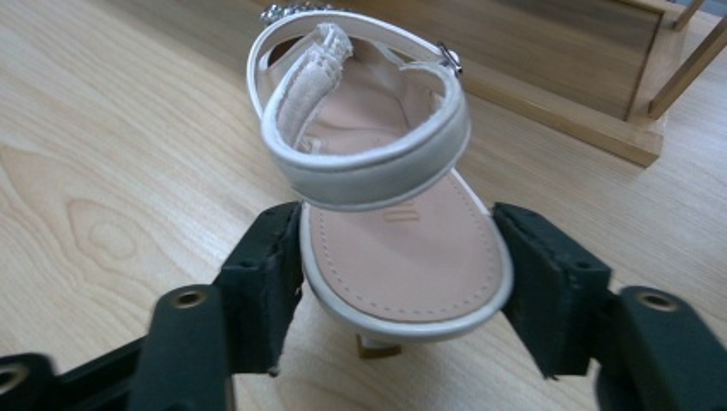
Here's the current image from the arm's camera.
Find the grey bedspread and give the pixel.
not in view
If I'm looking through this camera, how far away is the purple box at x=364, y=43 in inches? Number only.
not in frame
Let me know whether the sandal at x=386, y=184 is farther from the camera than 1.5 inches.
yes
